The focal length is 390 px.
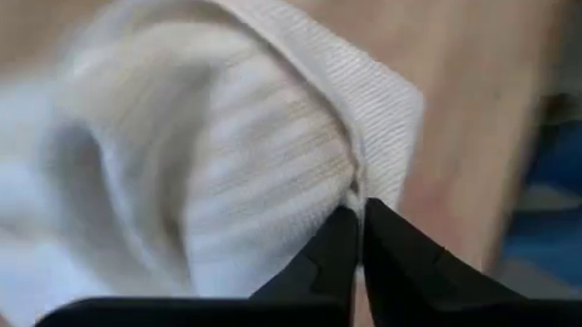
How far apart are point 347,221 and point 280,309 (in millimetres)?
54

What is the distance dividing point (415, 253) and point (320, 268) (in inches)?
0.72

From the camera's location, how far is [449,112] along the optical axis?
47.0 centimetres

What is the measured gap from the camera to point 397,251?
73 millimetres

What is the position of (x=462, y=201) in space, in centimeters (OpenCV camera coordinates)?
(22.1, 5.0, 48.9)

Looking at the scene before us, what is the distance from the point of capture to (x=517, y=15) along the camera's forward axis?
0.504m

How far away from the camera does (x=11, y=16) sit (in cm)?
30.5

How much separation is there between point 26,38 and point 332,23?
264mm

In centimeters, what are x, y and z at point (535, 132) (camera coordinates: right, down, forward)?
(34.3, -4.3, 51.7)

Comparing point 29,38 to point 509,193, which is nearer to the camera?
point 29,38

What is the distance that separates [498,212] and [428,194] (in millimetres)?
130

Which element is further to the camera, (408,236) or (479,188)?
(479,188)

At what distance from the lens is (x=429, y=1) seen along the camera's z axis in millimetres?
447

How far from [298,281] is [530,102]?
584 millimetres

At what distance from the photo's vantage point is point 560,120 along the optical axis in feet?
1.579

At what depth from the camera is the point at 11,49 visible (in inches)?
12.10

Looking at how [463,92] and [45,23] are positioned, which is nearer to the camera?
[45,23]

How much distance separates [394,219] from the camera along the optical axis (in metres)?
0.087

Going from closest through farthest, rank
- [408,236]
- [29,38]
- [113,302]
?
[113,302], [408,236], [29,38]

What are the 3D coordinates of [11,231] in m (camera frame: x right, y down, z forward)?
(-0.190, 0.046, 0.287)

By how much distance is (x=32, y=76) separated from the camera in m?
0.313

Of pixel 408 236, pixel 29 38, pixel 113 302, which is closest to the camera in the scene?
pixel 113 302

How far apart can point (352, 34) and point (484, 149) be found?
24.1 cm
